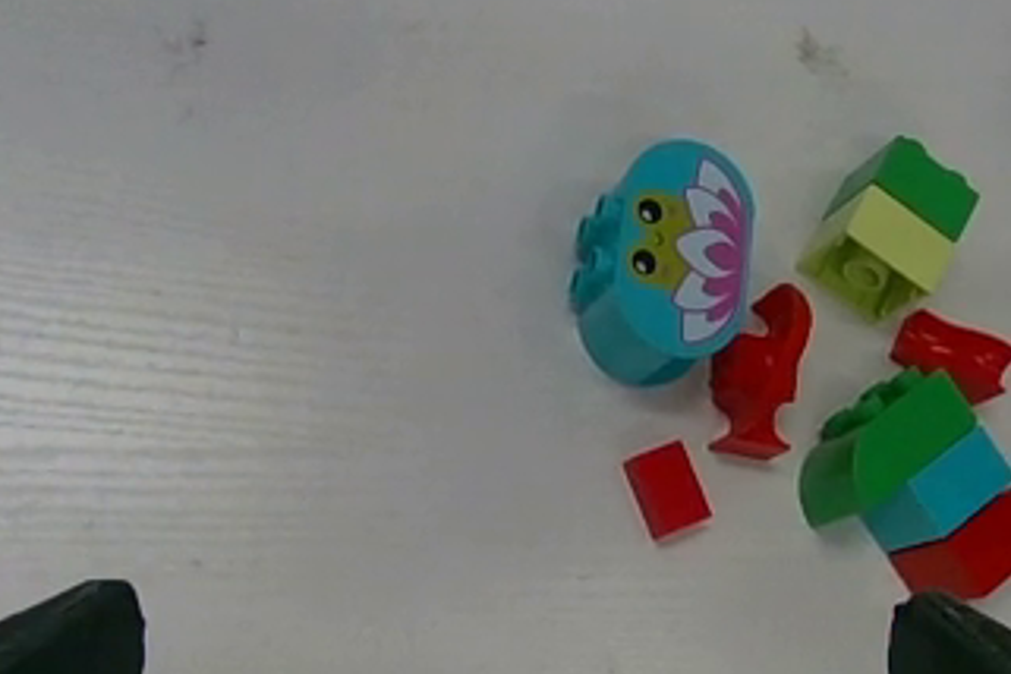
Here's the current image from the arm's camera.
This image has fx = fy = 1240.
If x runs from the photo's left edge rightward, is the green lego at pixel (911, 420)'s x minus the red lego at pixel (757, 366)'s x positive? yes
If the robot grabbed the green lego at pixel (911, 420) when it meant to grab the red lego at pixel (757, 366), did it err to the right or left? right
